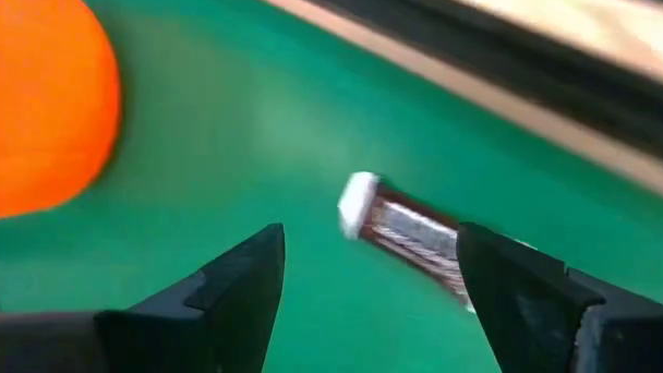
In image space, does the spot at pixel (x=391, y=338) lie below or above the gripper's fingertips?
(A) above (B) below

(B) below

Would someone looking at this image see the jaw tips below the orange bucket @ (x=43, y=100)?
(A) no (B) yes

(B) yes

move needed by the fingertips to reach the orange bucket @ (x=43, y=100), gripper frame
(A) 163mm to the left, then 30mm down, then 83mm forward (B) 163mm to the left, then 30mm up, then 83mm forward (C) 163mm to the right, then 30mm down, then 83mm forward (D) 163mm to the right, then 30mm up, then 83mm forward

(B) 163mm to the left, then 30mm up, then 83mm forward

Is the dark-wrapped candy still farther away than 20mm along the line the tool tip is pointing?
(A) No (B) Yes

(B) Yes

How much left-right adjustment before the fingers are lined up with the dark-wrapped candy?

16mm to the right

